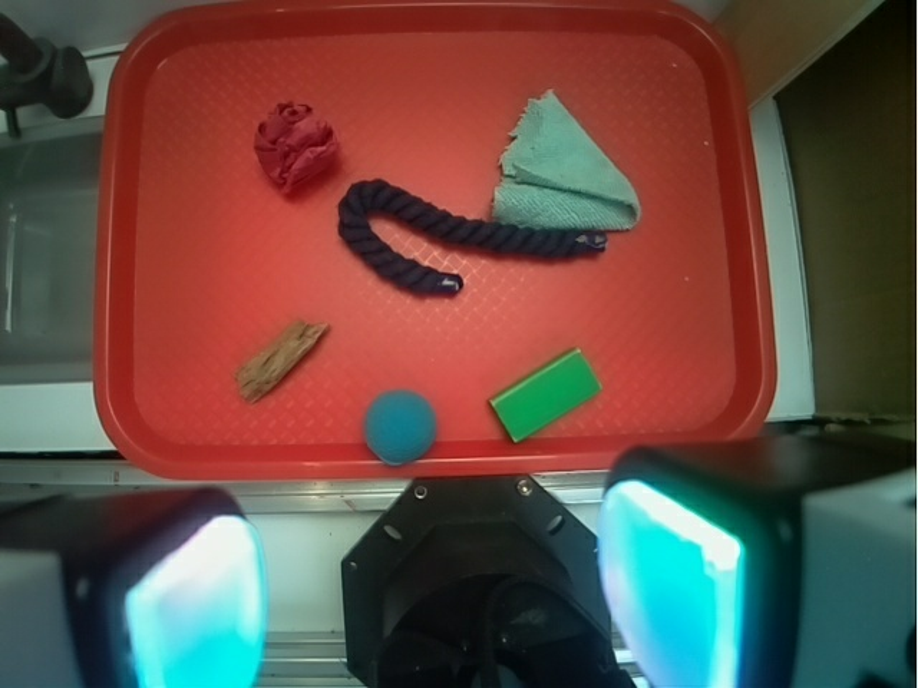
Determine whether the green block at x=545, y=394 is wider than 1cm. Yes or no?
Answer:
yes
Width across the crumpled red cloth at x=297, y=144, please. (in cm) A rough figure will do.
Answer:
4cm
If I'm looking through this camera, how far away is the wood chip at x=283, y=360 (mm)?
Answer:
278mm
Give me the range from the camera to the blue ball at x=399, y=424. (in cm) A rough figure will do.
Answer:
26cm
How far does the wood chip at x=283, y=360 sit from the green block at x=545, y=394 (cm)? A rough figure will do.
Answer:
16cm
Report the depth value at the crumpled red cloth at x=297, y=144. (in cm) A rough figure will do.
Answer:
26cm
